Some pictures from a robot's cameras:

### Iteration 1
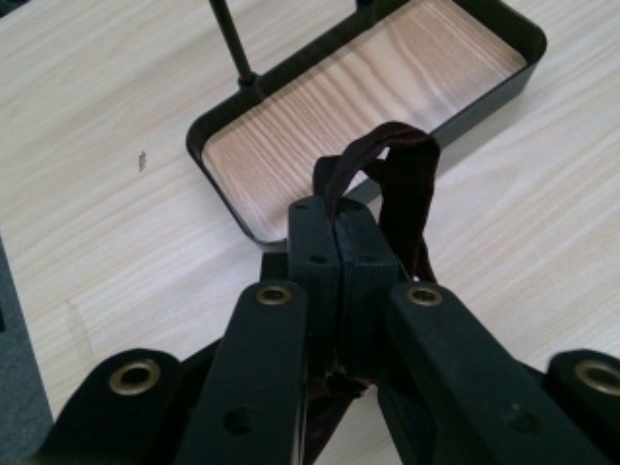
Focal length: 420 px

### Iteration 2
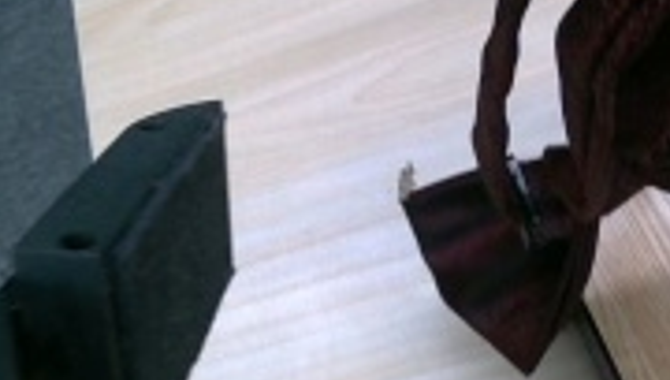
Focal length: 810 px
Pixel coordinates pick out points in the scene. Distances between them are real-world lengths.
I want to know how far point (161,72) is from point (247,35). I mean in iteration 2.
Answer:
3.7 cm
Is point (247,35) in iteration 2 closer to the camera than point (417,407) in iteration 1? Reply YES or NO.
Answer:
NO
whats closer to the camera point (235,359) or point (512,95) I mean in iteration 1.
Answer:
Point (235,359)
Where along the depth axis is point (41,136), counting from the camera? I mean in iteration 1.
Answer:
30.8 cm
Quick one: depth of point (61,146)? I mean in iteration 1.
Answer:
30.2 cm
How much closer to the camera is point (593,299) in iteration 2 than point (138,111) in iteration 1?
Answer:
5.5 cm
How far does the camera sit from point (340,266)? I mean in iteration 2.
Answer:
28.1 cm
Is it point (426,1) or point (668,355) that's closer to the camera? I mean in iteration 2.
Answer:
Point (668,355)
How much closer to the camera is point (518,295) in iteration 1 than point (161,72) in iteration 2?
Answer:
11.1 cm
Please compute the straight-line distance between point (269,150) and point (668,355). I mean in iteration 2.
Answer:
15.6 cm
